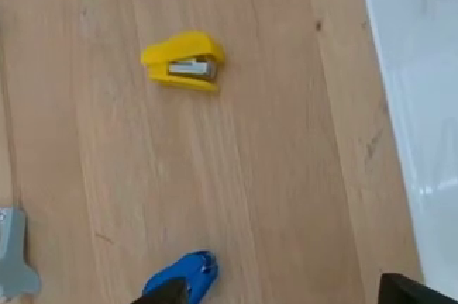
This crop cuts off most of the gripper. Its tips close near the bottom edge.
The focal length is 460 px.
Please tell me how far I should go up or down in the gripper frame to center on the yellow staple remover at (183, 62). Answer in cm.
4.8 centimeters up
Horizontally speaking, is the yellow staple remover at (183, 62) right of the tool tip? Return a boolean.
False
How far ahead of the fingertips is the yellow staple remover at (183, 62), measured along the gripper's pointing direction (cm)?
About 13.7 centimeters
